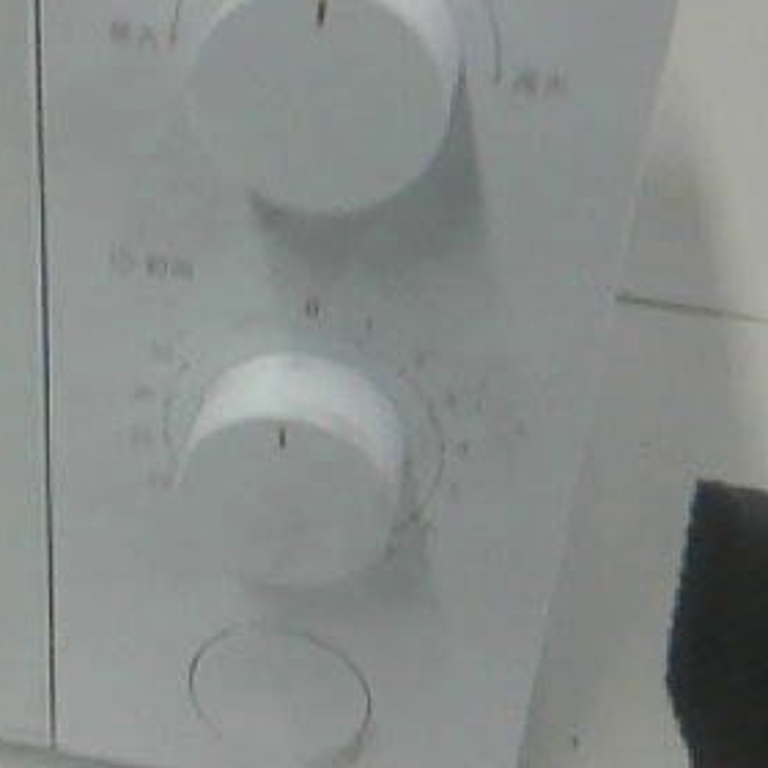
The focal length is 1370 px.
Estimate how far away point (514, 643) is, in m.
0.26
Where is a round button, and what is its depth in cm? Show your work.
Location: (281, 692)
Opposite edges: (199, 656), (363, 738)
Apparent size = sqrt((363 - 199)^2 + (738 - 656)^2) = 183 px
Physical size ≈ 3.7 cm
Distance = focal length * physical size / apparent size = 1370 * 3.7 / 183 = 27.7 cm
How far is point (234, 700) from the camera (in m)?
0.27
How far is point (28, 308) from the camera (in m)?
0.24
